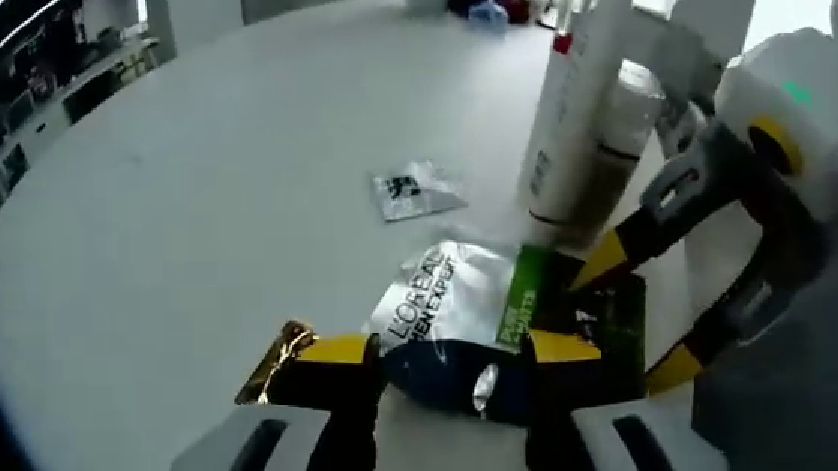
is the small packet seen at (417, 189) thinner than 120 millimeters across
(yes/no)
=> Yes
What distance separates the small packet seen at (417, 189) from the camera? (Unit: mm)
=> 246 millimeters
